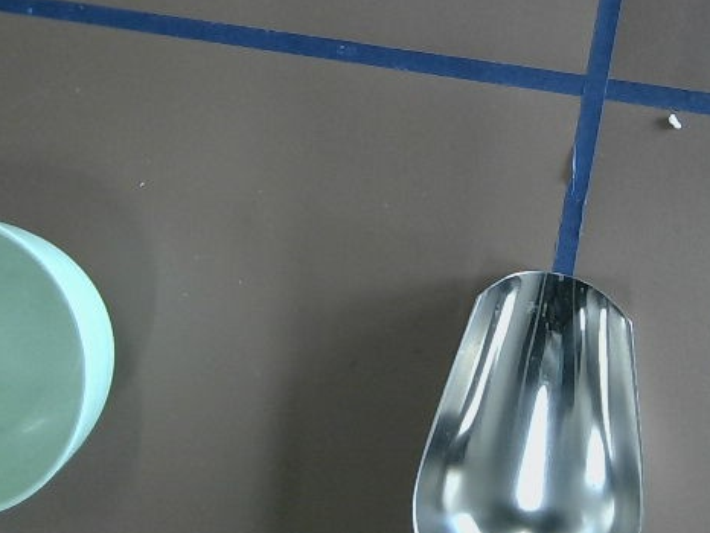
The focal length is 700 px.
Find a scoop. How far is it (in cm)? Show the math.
Position in the image: (527, 488)
Endpoints: (431, 425), (637, 425)
Size in pixels = 637 - 431 = 206 px
Real size ≈ 9.2 cm
Depth = focal length * real size / size in pixels = 700 * 9.2 / 206 = 31.3 cm
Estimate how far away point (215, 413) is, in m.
0.36
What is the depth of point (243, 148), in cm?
35.1
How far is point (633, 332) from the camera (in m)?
0.33
